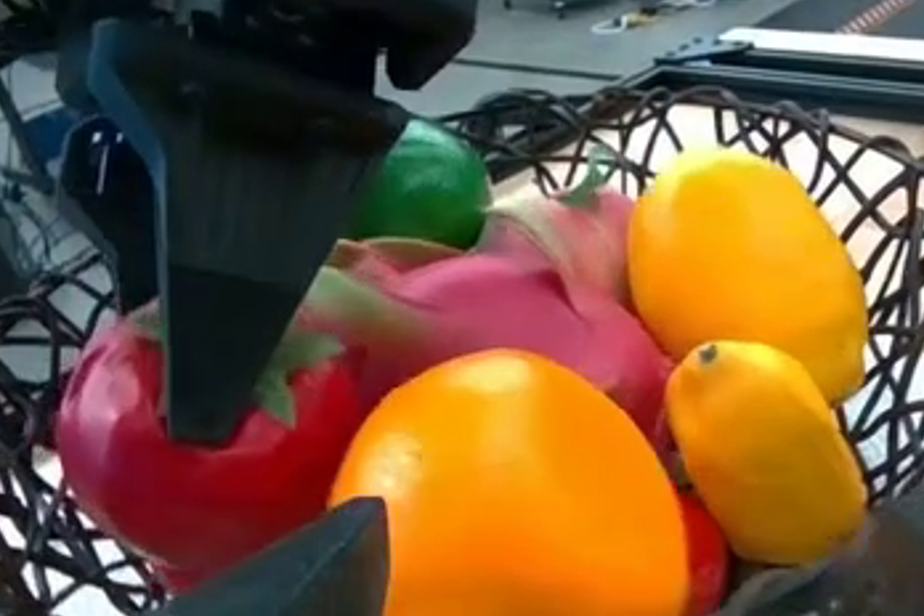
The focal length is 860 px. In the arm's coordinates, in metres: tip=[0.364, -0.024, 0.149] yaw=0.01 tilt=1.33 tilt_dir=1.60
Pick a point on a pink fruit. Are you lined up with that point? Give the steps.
Pink fruit: pixel (495, 298)
Spot straight below the gripper: below the picture
Offset right in the picture ≈ -0.031 m
Offset up in the picture ≈ 0.139 m
Picture right, in the arm's axes = (cos(yaw), sin(yaw)) = (cos(0.01), sin(0.01)) = (1.000, 0.010)
Picture up, in the arm's axes = (-sin(yaw), cos(yaw)) = (-0.010, 1.000)
Move = offset right * picture right + offset up * picture up = -0.031 * (1.000, 0.010) + 0.139 * (-0.010, 1.000) = (-0.032, 0.139) m
Goal = tip + move = (0.364, -0.024) + (-0.032, 0.139) = (0.332, 0.115) m
Length of the move = sqrt((-0.032)^2 + 0.139^2) = 0.143 m
Lined up (within 0.02 m)? 0.143 >= 0.02, so no
